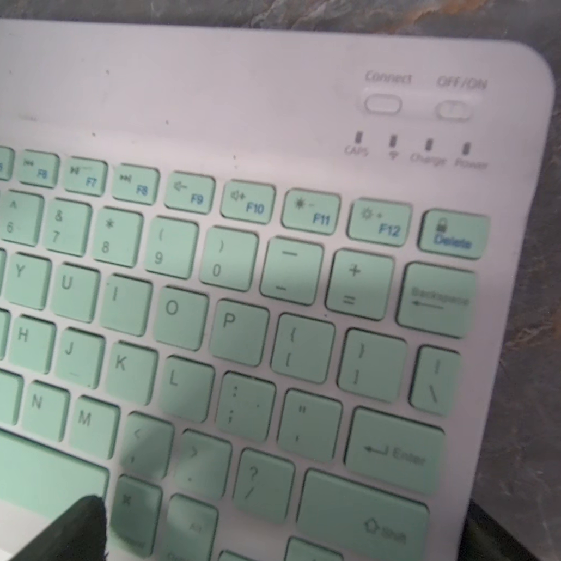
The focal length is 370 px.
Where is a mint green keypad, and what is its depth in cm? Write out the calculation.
Location: (259, 495)
Opposite edges: (236, 478), (289, 492)
Apparent size = sqrt((289 - 236)^2 + (492 - 478)^2) = 55 px
Physical size ≈ 1.4 cm
Distance from the camera = focal length * physical size / apparent size = 370 * 1.4 / 55 = 9.4 cm
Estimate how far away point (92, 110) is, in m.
0.11
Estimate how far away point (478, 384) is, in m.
0.09
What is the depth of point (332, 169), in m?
0.10
